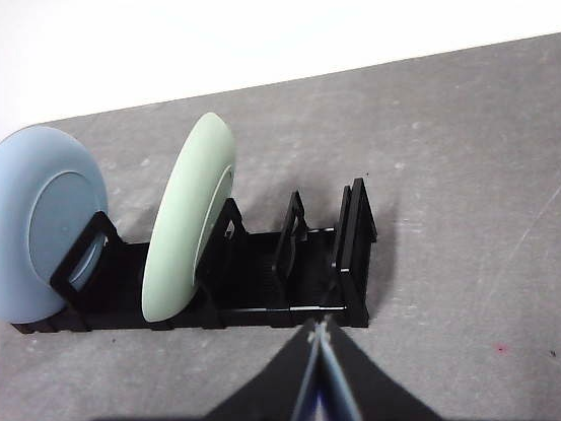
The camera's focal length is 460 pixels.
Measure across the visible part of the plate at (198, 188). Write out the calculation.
True size ≈ 17.9 cm
Edges: (151, 321), (223, 120)
Size in the image = √((223 - 151)² + (321 - 120)²) = 214 px
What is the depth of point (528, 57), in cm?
64.9
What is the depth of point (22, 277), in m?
0.419
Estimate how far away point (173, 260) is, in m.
0.347
